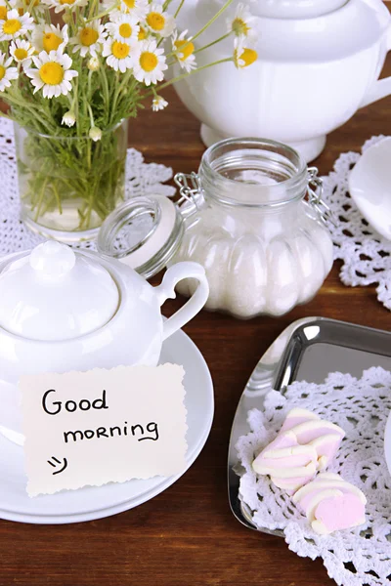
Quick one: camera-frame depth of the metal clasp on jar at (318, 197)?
The metal clasp on jar at (318, 197) lies at roughly 804 millimeters from the camera.

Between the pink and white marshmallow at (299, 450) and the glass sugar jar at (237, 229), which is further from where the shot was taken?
As for the glass sugar jar at (237, 229) and the pink and white marshmallow at (299, 450), the farther away is the glass sugar jar.

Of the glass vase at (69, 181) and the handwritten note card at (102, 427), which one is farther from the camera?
Of the handwritten note card at (102, 427) and the glass vase at (69, 181), the one with the larger depth is the glass vase.

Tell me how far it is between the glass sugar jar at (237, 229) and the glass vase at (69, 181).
The distance of the glass sugar jar at (237, 229) from the glass vase at (69, 181) is about 130 millimeters.

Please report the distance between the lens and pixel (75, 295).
In camera coordinates, pixel (75, 295) has a depth of 629 millimeters.

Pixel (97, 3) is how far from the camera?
The estimated depth of pixel (97, 3) from the camera is 739 millimeters.

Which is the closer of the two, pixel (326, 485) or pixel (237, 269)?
Checking pixel (326, 485) against pixel (237, 269), the one with less depth is pixel (326, 485).

